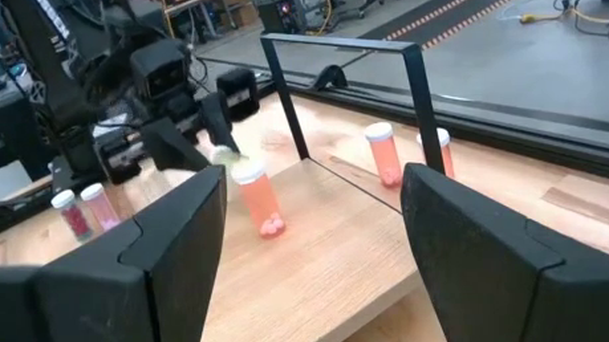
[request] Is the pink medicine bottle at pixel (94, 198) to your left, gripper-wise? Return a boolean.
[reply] true
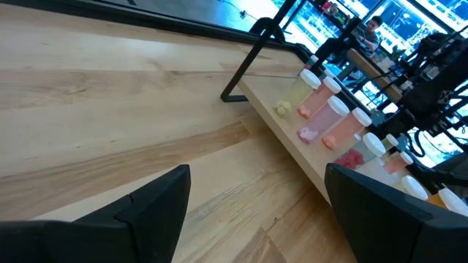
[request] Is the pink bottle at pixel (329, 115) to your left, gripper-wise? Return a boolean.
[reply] false
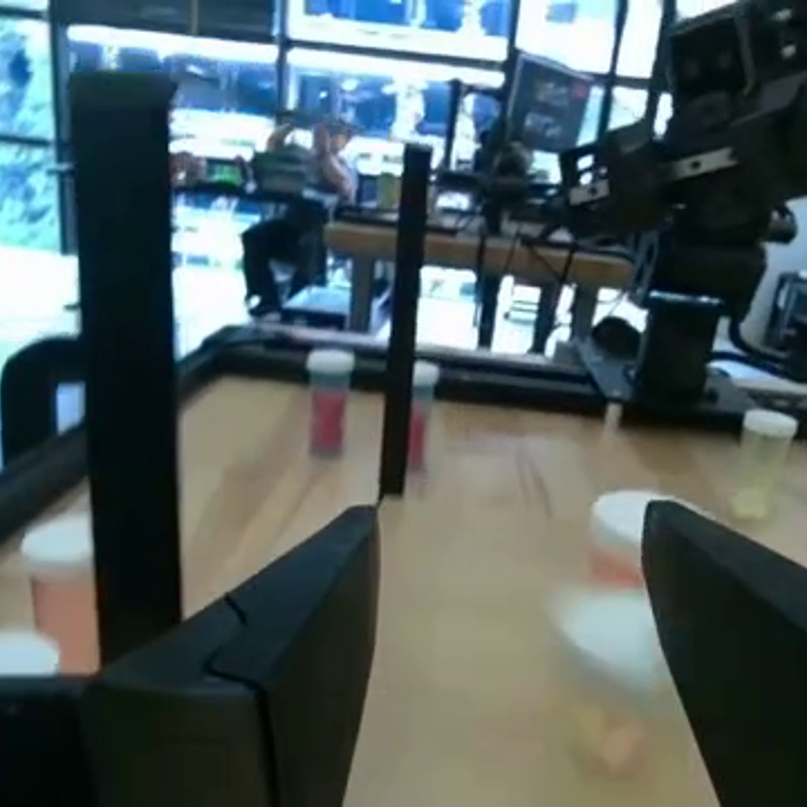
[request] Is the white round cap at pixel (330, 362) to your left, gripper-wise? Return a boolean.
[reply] true
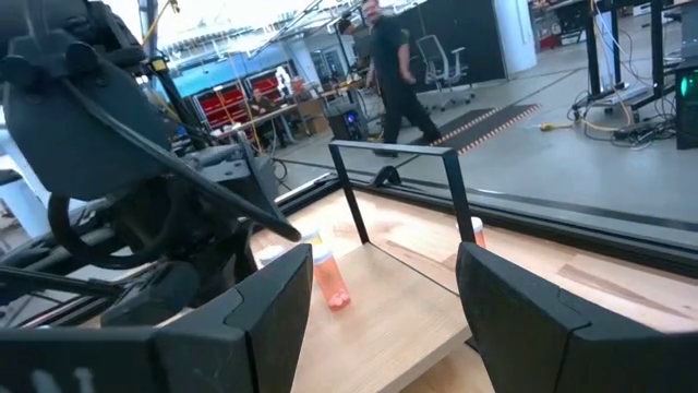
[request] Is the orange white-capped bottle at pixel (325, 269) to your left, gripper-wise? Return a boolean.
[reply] true
